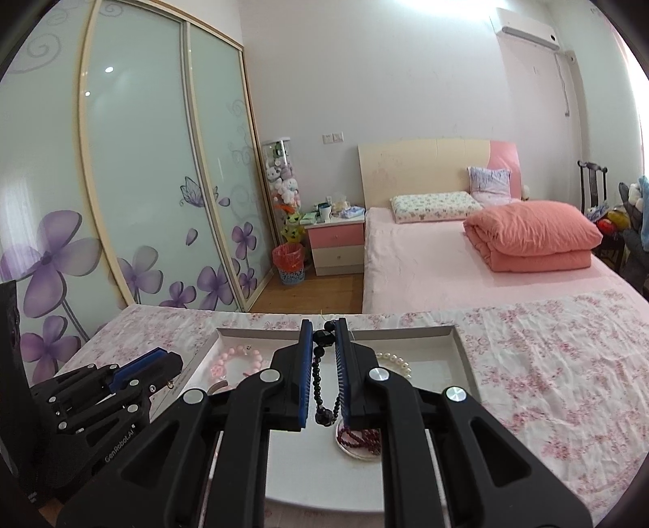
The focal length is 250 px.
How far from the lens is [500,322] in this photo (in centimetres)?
28.9

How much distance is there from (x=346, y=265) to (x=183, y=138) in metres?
1.51

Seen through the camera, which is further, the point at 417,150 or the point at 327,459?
the point at 417,150

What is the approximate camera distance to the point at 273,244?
236.3 centimetres

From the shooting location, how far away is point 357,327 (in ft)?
1.16

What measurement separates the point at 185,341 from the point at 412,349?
1.183 ft

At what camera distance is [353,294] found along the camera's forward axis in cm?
177.4

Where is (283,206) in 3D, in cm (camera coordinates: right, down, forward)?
(-34.1, -48.8, 207.2)

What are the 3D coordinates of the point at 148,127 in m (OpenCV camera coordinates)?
(-0.890, -0.689, 0.896)

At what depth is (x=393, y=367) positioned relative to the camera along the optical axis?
0.872ft

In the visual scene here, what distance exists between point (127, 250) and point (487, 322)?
122.9cm

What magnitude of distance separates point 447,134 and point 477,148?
0.951ft

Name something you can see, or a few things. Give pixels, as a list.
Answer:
- dark bead strand (316,380)

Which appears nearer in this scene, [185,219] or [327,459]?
[327,459]

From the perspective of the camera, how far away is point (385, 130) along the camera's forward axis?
6.037ft

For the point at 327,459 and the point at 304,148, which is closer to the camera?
the point at 327,459

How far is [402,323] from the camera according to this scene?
0.34m

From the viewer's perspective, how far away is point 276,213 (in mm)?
2196
